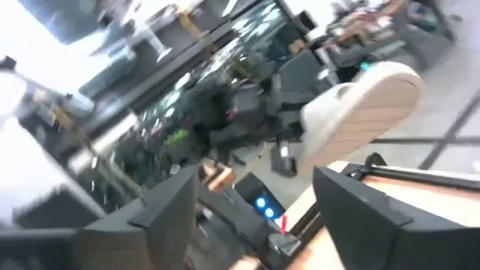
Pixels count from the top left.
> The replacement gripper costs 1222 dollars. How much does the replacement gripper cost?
The replacement gripper costs 1222 dollars.
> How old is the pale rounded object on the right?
The photo can't show how old it is, so I can't tell.
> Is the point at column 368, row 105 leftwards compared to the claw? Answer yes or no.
no
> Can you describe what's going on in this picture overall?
The view is tilted and quite blurry, with two dark gripper fingers reaching in from the bottom edge. Beyond them are a pale rounded object, some dark equipment with glowing blue lights, and a light surface with dark edging. The background looks like a cluttered indoor space with a grey floor and bright areas on the left.
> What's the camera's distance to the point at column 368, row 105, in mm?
280 millimetres
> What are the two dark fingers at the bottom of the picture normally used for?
They are normally used for gripping and holding objects.
